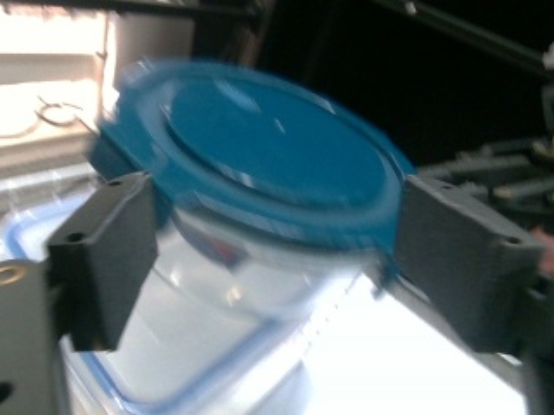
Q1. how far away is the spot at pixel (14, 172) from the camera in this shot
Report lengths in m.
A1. About 1.57 m

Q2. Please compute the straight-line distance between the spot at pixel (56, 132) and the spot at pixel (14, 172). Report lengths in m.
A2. About 0.40 m

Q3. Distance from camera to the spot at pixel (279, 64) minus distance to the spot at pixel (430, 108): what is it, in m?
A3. About 0.35 m

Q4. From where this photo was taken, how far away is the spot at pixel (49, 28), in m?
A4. About 1.87 m

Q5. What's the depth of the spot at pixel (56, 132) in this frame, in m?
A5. About 1.89 m

